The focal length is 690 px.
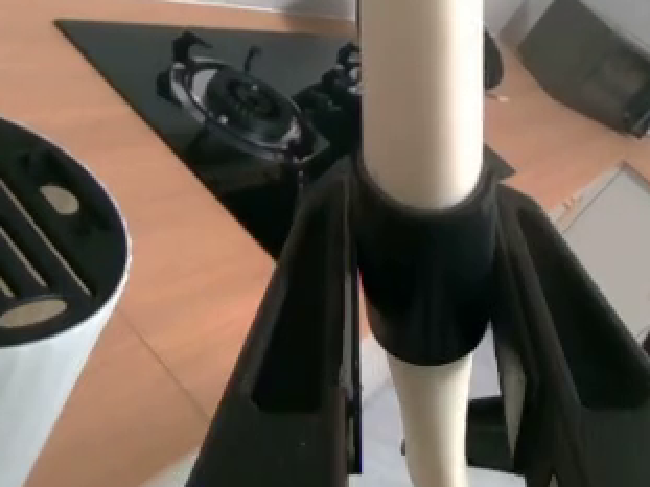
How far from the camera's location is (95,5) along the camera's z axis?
0.89 metres

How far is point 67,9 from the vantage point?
841 mm

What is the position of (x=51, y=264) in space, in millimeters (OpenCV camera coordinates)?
(-109, 9, 276)

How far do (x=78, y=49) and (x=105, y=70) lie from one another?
0.04 m

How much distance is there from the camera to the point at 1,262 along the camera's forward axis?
26.5 cm

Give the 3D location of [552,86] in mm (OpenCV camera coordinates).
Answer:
(586, -404, 1708)

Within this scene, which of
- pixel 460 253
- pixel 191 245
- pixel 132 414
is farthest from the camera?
pixel 191 245

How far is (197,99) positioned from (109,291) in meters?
0.56

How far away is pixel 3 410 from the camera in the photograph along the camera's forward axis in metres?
0.25

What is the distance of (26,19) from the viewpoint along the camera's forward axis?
77.4cm

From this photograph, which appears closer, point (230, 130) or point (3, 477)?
point (3, 477)

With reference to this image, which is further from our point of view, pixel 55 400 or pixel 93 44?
pixel 93 44

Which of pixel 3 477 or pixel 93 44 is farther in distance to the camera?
pixel 93 44

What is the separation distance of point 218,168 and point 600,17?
1.27m

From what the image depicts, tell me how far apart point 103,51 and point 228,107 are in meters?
0.16

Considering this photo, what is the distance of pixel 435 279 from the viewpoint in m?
0.10

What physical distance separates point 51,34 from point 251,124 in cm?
24.3

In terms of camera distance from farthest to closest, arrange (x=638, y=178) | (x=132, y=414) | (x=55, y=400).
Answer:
(x=638, y=178) > (x=132, y=414) > (x=55, y=400)

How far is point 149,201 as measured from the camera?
656 mm

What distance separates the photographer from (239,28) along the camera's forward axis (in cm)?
104.2

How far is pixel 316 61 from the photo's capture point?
1100mm

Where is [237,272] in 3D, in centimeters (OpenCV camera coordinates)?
(-8.5, 2.9, 65.6)

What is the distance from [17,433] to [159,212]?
39.7 centimetres
